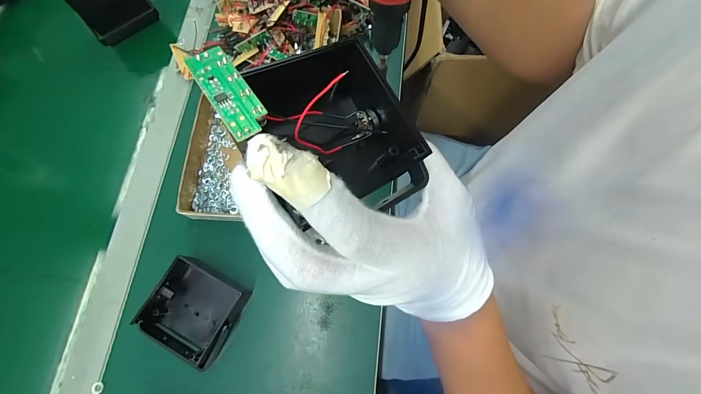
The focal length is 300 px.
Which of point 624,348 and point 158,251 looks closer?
point 624,348

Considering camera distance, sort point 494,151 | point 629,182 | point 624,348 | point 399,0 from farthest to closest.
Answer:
point 494,151
point 399,0
point 629,182
point 624,348

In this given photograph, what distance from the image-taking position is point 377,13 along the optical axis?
0.790 feet

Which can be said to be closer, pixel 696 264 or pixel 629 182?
pixel 696 264

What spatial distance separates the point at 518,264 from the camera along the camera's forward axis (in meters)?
0.264

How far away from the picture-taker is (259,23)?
15.32 inches

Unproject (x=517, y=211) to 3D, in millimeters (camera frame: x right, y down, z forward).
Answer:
(161, 13, 283)

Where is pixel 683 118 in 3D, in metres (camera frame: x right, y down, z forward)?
(0.191, -0.045, 0.169)

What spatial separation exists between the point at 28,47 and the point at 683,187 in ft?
2.821

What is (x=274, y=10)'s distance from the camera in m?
0.391

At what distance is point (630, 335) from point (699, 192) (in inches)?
3.20

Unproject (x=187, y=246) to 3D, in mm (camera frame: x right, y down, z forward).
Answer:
(-204, 61, 369)

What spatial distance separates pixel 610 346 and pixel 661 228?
0.073 m

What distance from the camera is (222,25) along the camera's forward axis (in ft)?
1.461

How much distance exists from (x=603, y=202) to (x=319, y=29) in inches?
15.06

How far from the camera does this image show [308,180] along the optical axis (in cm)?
10.5

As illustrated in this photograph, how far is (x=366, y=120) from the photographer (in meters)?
0.184

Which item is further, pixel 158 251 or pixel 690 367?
pixel 158 251

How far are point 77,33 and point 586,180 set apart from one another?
0.815 metres

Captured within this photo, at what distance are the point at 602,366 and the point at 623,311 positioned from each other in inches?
1.66

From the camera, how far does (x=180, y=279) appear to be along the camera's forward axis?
1.168 feet

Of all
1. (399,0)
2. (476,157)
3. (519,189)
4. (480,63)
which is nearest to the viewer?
(399,0)

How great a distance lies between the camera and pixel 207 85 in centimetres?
12.5
